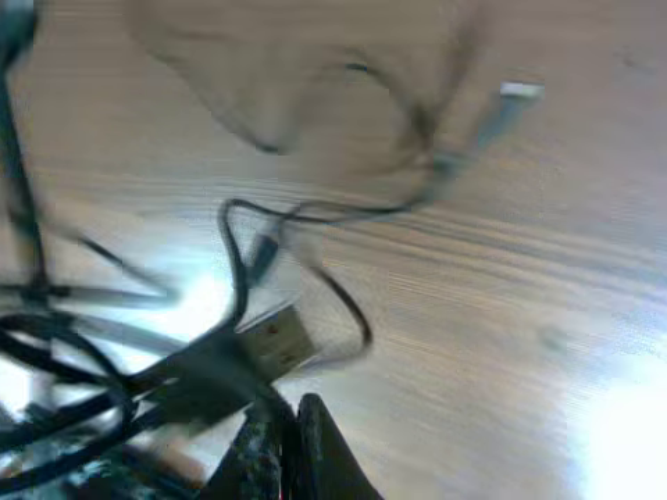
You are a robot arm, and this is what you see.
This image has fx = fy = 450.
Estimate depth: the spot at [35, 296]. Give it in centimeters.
approximately 54.1 centimeters
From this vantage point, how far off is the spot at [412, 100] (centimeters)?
approximately 29.4 centimeters
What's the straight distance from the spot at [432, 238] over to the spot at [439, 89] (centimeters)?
approximately 9.6 centimeters
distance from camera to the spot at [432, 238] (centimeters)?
approximately 31.3 centimeters
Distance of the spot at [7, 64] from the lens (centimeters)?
approximately 44.7 centimeters
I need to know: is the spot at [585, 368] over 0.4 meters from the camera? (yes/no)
no
